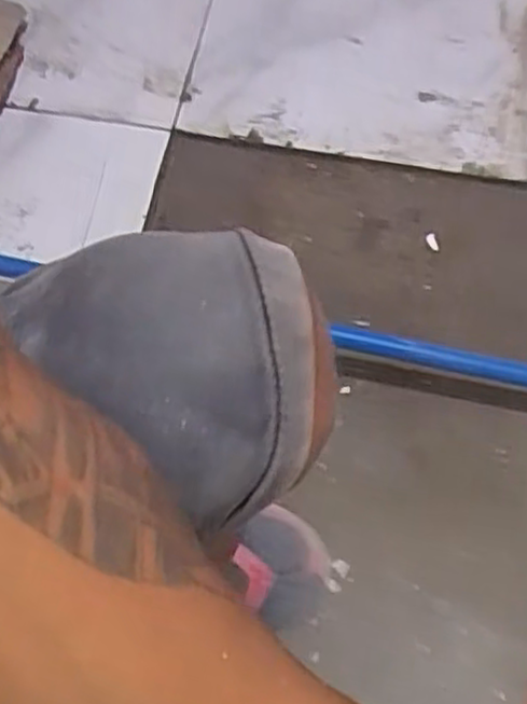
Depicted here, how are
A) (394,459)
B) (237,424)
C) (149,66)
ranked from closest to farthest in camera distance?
(237,424), (394,459), (149,66)

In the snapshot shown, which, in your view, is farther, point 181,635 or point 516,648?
point 516,648

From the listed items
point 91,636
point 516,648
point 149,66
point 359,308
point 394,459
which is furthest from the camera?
point 149,66

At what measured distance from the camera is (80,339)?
24.5 centimetres

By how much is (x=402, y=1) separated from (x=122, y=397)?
0.840 meters

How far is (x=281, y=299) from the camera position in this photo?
10.31 inches

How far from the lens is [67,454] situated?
8.02 inches

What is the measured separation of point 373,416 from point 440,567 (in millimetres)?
145

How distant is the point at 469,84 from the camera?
855 mm

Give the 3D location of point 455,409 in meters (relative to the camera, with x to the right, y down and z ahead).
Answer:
(0.183, 0.053, 0.732)

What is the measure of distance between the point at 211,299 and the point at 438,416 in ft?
1.672

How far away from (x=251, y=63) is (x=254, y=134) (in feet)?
0.322

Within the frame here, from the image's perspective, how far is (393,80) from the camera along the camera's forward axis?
2.791 ft

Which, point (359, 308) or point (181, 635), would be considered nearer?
point (181, 635)

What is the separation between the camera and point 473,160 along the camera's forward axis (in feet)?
2.687

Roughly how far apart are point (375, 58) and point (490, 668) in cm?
63.7

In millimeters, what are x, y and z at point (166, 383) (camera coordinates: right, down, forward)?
(-29, 9, 239)

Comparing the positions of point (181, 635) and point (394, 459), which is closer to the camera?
point (181, 635)

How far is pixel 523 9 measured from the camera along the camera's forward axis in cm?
91.1

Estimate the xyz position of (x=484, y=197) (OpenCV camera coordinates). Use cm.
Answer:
(23.9, -16.6, 81.4)

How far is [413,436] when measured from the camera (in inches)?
28.33

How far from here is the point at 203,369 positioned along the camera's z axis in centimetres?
24.3

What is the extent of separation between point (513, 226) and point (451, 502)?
0.987 ft
